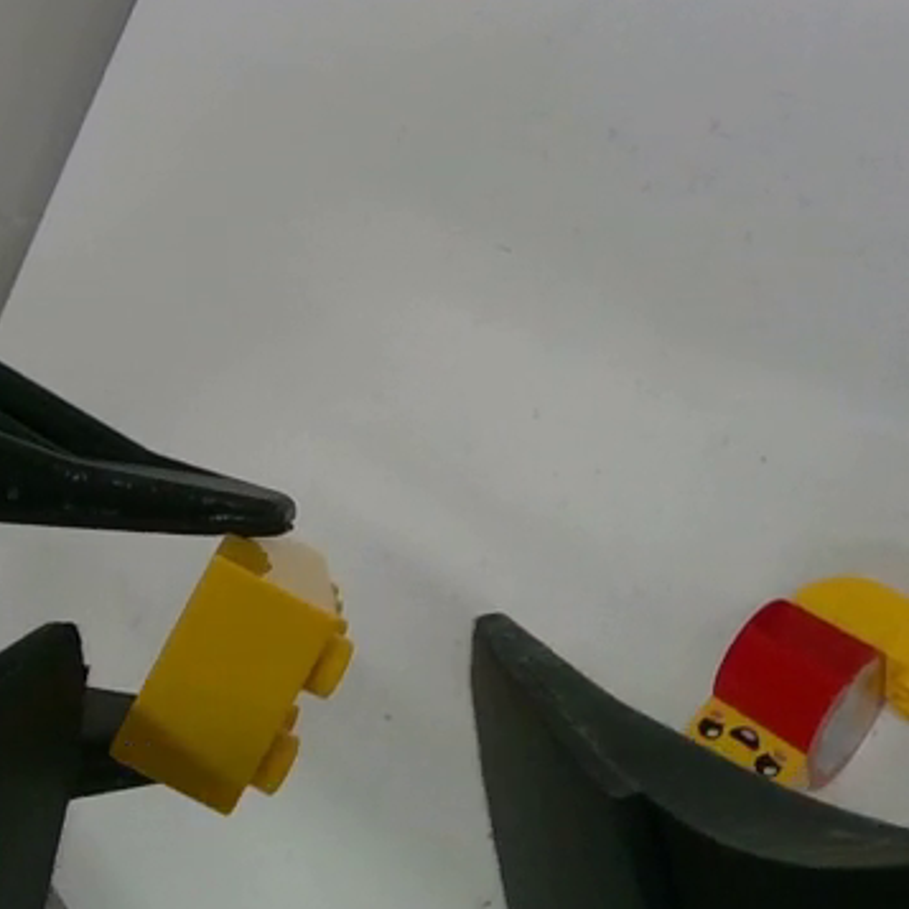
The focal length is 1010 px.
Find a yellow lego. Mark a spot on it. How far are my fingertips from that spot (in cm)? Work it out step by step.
Where the fingertips would meet: pixel (277, 639), depth ≈ 14.9 cm
Yellow lego: pixel (260, 635), depth ≈ 13.4 cm
Ahead = object depth − fingertip depth = 13.4 − 14.9 = -1.5 cm
Right of the fingertips ≈ -0.2 cm
Down from the fingertips ≈ -0.2 cm
Distance = √(ahead² + right² + down²) = √((-1.5)² + (-0.2)² + (-0.2)²) = 1.5 cm
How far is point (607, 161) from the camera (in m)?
0.42
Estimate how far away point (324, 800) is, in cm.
45.9
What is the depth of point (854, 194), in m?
0.35
